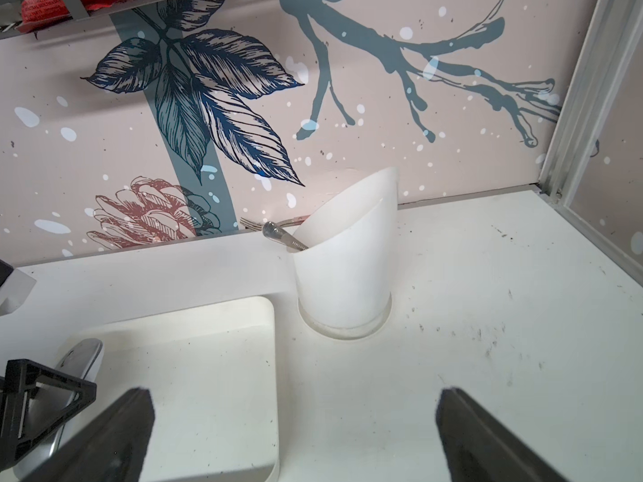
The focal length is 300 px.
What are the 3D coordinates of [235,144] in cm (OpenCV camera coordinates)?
(-14.3, -14.9, 48.1)

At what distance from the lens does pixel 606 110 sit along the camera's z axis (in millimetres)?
479

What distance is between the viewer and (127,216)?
0.52 metres

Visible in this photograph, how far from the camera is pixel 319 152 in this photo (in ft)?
1.68

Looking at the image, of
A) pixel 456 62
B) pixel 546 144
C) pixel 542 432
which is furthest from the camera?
pixel 546 144

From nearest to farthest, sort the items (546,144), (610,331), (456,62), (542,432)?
1. (542,432)
2. (610,331)
3. (456,62)
4. (546,144)

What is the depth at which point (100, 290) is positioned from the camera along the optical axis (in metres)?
0.46

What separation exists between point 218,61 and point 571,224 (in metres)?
0.58

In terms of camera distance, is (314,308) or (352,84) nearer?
(314,308)

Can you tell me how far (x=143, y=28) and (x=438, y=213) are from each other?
522mm

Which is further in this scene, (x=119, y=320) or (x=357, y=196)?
(x=119, y=320)

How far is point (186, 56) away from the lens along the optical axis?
40.1 centimetres

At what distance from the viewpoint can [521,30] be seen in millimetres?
449

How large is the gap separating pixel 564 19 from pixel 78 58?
683 millimetres

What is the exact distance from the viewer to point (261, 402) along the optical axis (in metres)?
0.32

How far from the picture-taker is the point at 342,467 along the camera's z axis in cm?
28.0

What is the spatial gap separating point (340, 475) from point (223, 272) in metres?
0.30

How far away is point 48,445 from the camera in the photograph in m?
0.23

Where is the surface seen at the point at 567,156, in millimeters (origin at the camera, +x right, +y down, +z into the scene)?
(398, -131, 537)

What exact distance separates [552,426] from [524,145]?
42.2 cm

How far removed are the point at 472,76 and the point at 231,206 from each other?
0.43 metres

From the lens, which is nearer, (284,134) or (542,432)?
(542,432)

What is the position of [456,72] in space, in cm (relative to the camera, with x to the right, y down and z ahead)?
(19.8, -23.6, 47.0)
